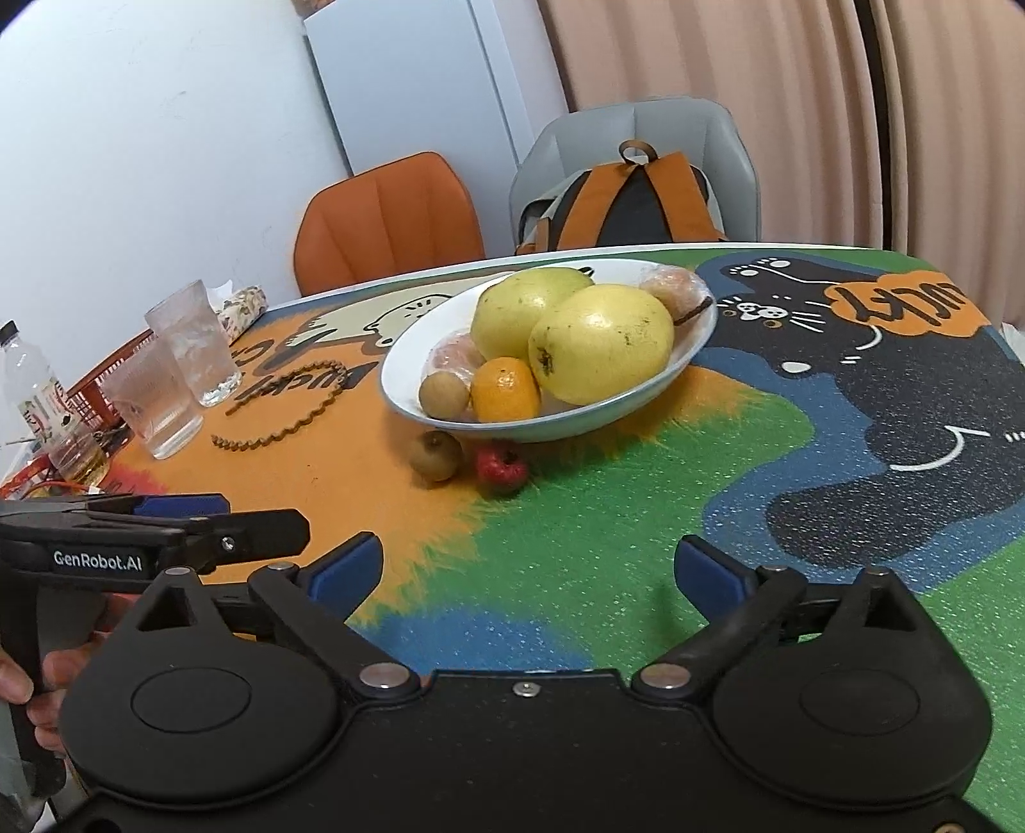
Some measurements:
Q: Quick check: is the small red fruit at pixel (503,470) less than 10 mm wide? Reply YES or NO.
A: NO.
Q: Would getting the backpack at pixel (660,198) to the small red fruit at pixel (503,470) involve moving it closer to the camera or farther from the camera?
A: Closer.
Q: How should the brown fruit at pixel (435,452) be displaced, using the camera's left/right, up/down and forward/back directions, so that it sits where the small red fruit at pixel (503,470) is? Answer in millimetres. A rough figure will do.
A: Right 34 mm, down 7 mm and back 17 mm.
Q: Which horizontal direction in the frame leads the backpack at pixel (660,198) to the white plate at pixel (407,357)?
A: Left.
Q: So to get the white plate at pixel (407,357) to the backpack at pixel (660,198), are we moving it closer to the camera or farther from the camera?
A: Farther.
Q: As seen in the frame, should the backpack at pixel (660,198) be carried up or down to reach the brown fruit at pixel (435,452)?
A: Down.
